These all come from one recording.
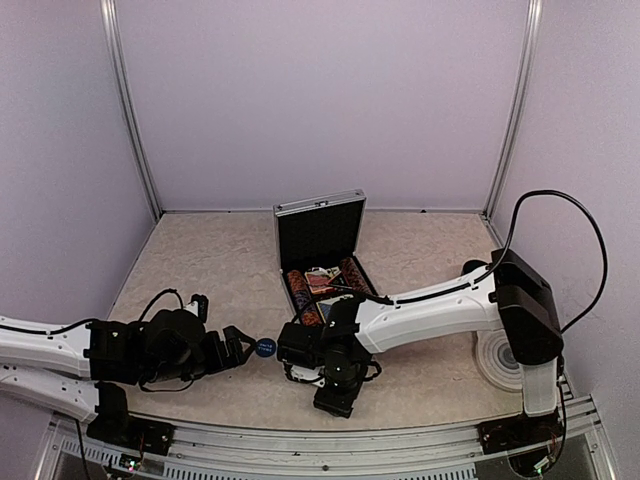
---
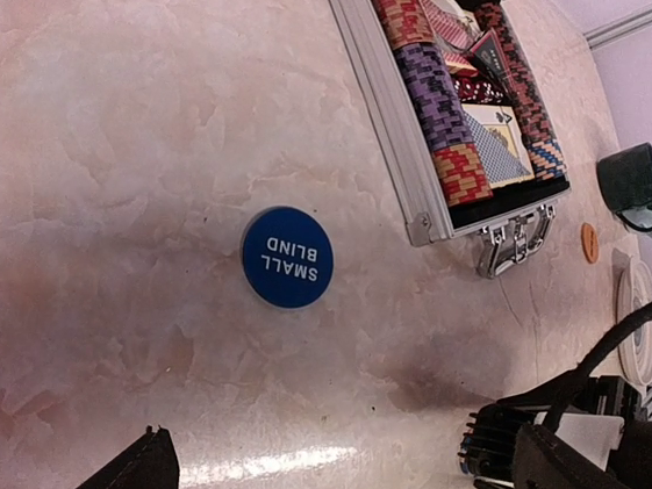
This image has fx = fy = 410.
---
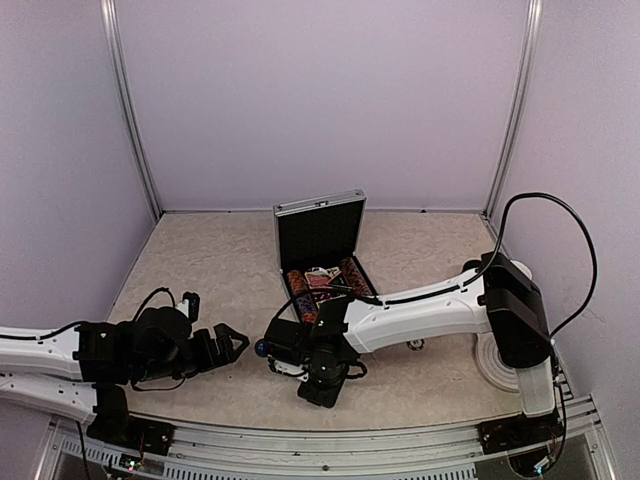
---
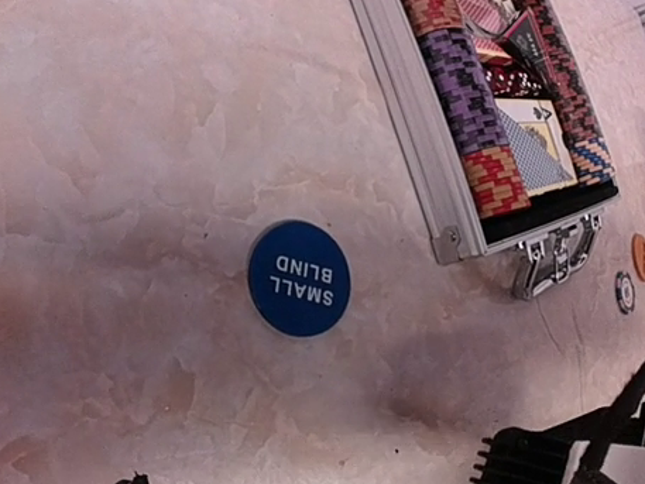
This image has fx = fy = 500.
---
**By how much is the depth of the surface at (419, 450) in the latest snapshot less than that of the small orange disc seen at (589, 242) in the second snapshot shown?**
7.3 inches

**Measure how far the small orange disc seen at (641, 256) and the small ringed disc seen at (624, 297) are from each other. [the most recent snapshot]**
around 2.8 inches

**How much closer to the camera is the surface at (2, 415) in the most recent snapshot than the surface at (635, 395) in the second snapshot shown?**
2.3 inches

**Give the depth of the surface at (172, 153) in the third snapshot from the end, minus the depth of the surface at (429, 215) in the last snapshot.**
-3.2 inches

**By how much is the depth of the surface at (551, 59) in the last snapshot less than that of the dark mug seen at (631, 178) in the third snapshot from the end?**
4.3 inches

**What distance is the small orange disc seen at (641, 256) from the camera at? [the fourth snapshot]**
around 16.8 inches

